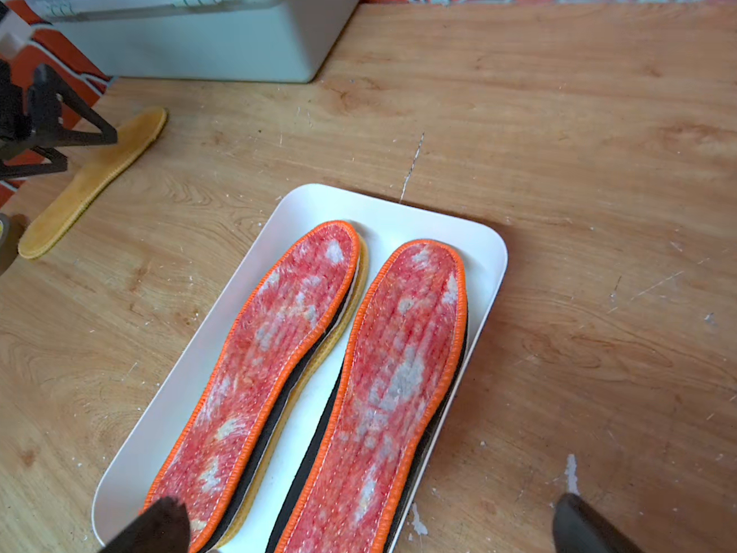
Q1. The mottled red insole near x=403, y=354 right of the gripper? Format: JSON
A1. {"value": true}

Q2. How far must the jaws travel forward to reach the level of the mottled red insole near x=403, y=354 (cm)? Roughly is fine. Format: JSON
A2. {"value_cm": 14}

